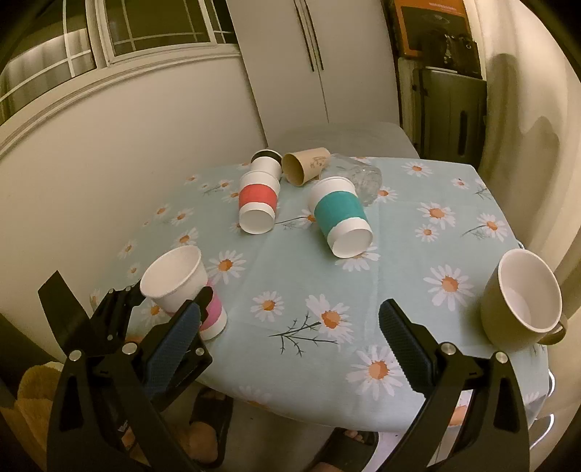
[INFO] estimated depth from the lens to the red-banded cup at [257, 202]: 32.4cm.
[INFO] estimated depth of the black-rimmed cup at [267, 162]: 40.9cm.
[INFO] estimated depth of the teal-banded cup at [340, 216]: 25.3cm.
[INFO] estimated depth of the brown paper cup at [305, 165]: 39.0cm.
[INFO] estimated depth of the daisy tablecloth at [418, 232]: 27.6cm.
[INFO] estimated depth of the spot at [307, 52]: 103.9cm.
